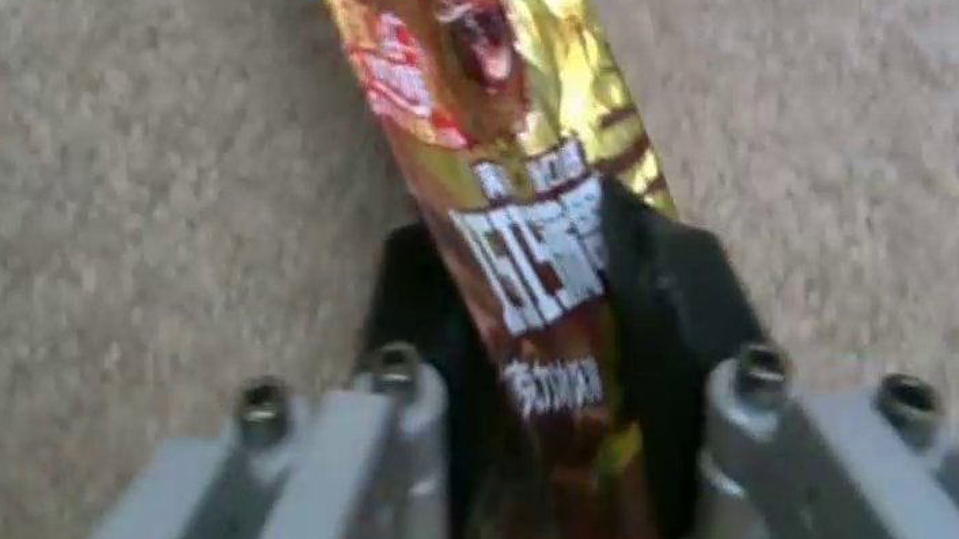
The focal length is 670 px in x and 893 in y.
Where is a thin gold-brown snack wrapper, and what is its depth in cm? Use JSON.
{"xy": [488, 72], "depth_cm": 10.7}
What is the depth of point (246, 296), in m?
0.112
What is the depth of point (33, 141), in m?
0.114
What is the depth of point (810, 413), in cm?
7.0
